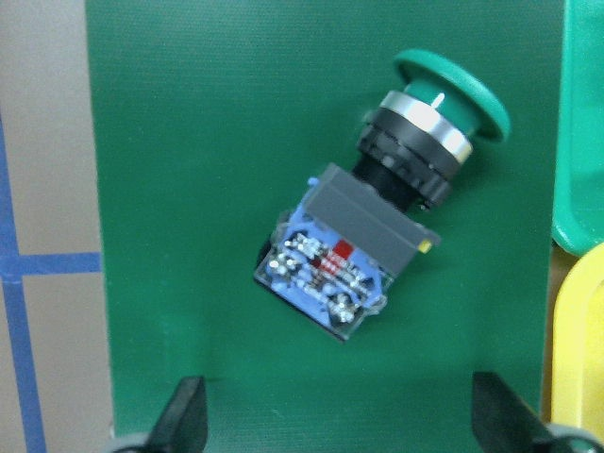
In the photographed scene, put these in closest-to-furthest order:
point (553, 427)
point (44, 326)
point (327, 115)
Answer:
point (327, 115) → point (553, 427) → point (44, 326)

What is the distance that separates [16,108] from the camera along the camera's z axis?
0.679 feet

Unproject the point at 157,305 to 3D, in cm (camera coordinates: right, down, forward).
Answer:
(-4.8, 2.6, 14.5)

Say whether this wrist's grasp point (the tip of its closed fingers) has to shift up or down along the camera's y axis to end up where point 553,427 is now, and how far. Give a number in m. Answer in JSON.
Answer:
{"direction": "down", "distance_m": 0.034}

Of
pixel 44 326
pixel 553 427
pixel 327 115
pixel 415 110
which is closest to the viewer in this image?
pixel 415 110

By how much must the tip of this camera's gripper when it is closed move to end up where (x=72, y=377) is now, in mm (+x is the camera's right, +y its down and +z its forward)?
(-130, 20, 63)

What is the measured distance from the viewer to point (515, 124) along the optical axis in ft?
0.47

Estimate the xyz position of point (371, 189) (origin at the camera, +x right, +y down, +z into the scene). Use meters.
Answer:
(0.018, -0.010, 0.115)

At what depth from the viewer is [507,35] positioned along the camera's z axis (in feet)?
0.45

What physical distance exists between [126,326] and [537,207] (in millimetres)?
141

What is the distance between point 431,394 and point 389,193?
0.08 m

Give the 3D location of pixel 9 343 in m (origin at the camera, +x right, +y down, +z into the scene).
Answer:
(-0.149, 0.059, 0.221)

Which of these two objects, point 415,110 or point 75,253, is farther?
point 75,253

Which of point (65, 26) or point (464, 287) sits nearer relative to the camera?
point (464, 287)

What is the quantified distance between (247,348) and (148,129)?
0.08 metres

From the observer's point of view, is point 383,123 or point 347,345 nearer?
point 383,123

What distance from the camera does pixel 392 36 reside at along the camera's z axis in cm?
13.7

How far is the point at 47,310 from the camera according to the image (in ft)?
0.72

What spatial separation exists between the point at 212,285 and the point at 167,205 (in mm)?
30

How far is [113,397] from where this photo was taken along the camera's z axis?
0.15 metres

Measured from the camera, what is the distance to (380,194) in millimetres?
117

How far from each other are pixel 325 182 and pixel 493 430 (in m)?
0.09

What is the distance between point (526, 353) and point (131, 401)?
0.14 metres

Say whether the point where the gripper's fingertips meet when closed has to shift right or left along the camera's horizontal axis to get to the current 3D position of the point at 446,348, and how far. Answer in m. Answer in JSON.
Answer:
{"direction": "right", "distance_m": 0.037}

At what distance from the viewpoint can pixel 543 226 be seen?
0.480ft

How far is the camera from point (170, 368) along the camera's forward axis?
14.7cm

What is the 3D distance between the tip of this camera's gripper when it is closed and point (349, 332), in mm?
45
